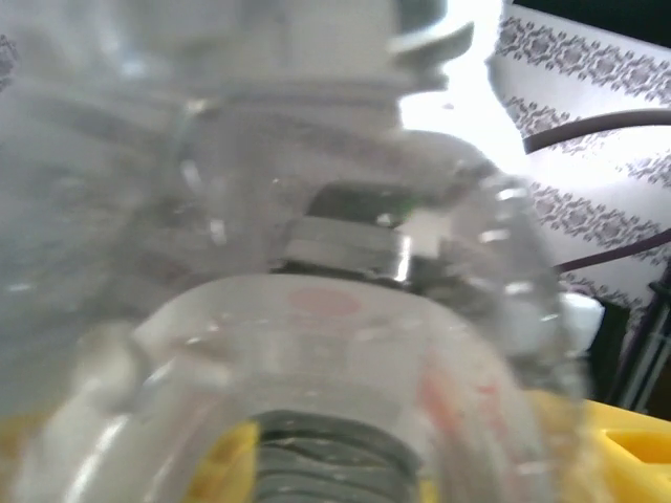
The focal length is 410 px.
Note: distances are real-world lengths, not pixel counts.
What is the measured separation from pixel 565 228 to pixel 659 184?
17.4 centimetres

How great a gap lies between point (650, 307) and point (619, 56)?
45.7 centimetres

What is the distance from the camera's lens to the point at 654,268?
0.730 m

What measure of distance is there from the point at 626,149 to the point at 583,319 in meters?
0.522

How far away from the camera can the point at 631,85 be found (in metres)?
0.733

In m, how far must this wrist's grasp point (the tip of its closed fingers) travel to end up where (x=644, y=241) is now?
0.852

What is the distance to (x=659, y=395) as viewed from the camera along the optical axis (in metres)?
0.720

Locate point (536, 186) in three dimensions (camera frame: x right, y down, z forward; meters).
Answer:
(0.385, -0.128, 0.760)

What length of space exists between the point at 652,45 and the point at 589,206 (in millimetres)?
304

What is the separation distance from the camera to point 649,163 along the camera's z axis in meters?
0.727

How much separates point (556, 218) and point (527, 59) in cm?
30.3

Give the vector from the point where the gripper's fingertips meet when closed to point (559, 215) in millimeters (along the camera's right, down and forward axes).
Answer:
(424, -107, 661)

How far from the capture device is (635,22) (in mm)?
733

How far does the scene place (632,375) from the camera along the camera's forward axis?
0.728m

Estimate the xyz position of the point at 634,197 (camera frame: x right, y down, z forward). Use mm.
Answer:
(550, -103, 732)

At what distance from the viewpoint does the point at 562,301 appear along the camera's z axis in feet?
1.257

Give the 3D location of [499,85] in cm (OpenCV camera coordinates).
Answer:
(32.3, -32.0, 77.2)

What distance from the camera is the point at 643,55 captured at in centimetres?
73.1

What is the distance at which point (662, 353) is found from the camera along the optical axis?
715 millimetres

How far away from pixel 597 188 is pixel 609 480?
0.827 m
